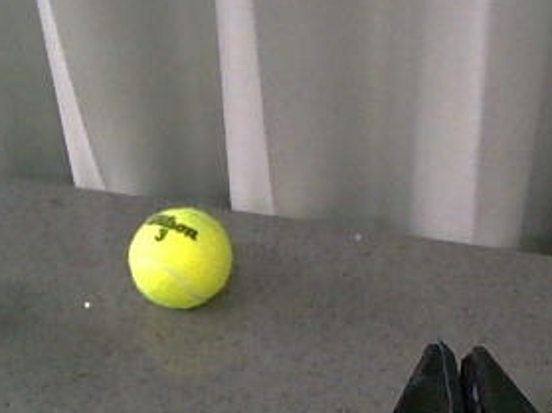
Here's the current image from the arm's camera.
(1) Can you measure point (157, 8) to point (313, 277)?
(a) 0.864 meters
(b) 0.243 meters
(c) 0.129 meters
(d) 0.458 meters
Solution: b
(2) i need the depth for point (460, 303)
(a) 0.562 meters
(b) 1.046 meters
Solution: a
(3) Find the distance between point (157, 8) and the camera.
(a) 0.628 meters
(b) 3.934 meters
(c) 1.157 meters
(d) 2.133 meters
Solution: a
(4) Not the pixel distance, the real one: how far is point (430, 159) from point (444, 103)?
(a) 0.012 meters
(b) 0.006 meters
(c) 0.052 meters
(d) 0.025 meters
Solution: c
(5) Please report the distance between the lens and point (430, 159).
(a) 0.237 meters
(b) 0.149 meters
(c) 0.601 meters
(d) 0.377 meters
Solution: c
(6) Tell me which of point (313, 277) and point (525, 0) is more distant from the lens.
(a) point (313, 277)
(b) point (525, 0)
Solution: a
